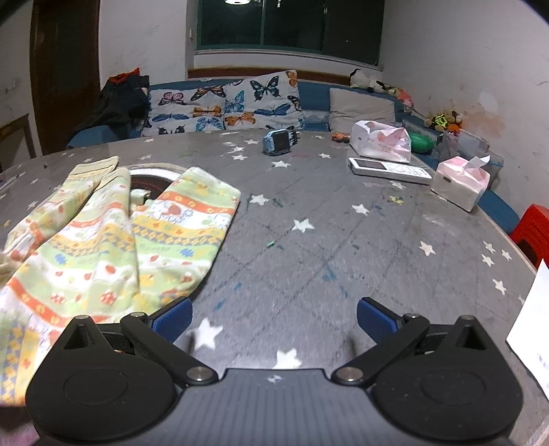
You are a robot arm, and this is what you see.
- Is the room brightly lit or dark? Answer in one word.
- Bright
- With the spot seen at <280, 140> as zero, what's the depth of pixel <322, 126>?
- It's 56.6 inches farther away.
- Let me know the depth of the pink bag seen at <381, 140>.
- The camera is 17.5 inches from the pink bag seen at <381, 140>.
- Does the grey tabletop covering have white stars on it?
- Yes, white stars are scattered across the grey covering.
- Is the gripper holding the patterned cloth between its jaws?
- No, there is nothing between the gripper's jaws.
